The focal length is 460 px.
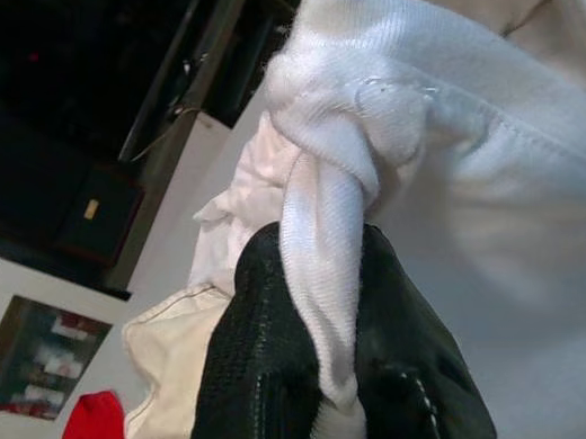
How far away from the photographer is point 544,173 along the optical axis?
84 mm

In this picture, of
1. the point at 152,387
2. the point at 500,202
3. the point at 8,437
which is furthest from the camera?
the point at 8,437

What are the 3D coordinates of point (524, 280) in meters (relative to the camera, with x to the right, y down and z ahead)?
(0.055, 0.015, 0.111)

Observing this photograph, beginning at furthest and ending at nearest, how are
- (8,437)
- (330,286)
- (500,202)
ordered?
(8,437), (500,202), (330,286)

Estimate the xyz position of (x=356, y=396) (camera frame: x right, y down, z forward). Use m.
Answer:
(0.008, 0.023, 0.061)

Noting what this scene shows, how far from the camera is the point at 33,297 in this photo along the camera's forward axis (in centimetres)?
105.2

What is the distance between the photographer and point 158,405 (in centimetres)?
38.0

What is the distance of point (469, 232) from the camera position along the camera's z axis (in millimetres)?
100

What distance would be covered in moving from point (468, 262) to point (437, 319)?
4.5 cm

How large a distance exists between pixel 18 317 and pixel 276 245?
47.85 inches

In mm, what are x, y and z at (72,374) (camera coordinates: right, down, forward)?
(-556, 391, 1147)

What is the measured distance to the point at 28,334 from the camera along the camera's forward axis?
1106 millimetres

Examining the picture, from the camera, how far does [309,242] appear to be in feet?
0.211

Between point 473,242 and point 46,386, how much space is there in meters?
1.267

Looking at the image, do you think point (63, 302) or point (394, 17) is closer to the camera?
point (394, 17)

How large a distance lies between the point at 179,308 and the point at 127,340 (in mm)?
56

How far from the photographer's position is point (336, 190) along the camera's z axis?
0.066 metres

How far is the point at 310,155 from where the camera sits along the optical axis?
0.070 metres

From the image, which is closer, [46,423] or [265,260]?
[265,260]

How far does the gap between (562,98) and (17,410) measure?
1.271m

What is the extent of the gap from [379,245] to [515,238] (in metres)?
0.045

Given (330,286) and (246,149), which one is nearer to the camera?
(330,286)

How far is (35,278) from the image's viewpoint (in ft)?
3.467
